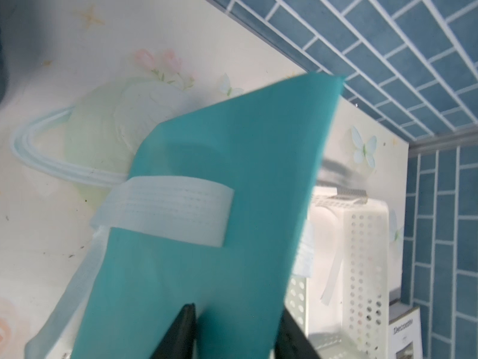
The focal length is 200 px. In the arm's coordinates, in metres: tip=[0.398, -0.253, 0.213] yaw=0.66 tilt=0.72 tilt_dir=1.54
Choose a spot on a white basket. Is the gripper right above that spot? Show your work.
White basket: at (364, 218)
Where the gripper would land: (160, 241)
Gap right in the picture: about 0.366 m
Gap up in the picture: about 0.020 m
Picture right, in the arm's axes = (cos(yaw), sin(yaw)) = (cos(0.66), sin(0.66)) = (0.790, 0.613)
Picture up, in the arm's axes = (-sin(yaw), cos(yaw)) = (-0.613, 0.790)
Move = gap right * picture right + gap up * picture up = 0.366 * (0.790, 0.613) + 0.020 * (-0.613, 0.790) = (0.277, 0.240) m
New position = tip + move = (0.398, -0.253) + (0.277, 0.240) = (0.675, -0.013) m
Distance to move = sqrt(0.277^2 + 0.240^2) = 0.367 m
Lined up (within 0.02 m)? 0.367 >= 0.02, so no
